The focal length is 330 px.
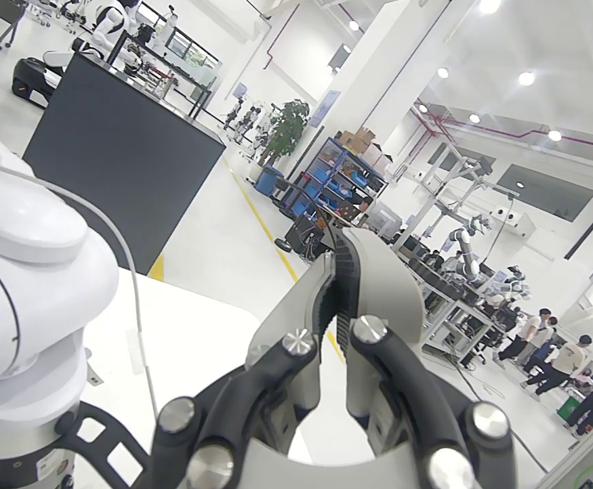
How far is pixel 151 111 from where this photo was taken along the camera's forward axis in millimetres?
1614

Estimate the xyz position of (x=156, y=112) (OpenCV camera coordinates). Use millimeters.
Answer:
(-667, -642, 1628)

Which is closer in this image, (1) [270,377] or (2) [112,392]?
(1) [270,377]

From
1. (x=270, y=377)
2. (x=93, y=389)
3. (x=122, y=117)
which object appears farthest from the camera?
(x=122, y=117)

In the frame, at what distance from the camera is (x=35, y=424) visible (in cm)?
18.7

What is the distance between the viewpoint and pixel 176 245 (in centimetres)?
286.3

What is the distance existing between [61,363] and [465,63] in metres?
7.132

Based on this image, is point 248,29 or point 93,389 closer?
point 93,389

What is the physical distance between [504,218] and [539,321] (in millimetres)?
1977

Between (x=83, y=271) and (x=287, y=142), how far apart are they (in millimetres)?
6616

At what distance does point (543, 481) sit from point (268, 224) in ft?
14.500

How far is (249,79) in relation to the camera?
728.0 centimetres

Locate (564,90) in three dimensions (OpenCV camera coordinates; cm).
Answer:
(415.9, -239.6, 456.2)

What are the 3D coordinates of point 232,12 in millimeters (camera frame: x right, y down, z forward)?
(-1338, -5007, 7062)

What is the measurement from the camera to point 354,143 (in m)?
5.320

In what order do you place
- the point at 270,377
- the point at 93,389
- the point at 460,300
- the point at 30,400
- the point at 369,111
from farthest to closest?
the point at 369,111 > the point at 460,300 > the point at 93,389 > the point at 30,400 > the point at 270,377

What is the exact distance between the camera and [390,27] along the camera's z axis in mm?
4349

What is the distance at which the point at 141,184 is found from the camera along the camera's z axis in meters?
1.777

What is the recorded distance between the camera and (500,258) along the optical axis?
5.927 m

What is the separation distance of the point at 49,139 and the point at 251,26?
721.5 centimetres

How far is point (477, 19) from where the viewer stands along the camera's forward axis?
15.236 ft

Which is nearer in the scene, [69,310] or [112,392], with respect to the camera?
[69,310]

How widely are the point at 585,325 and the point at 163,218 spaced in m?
6.282
